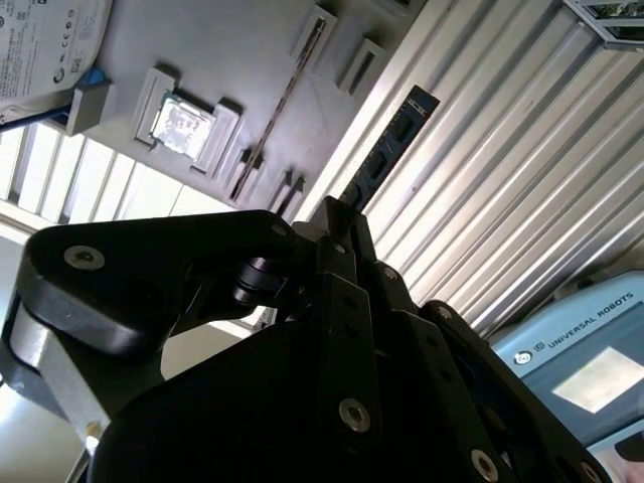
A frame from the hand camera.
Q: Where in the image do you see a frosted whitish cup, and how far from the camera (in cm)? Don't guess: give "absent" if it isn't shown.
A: absent
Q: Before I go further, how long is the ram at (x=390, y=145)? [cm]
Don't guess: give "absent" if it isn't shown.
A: 4.8
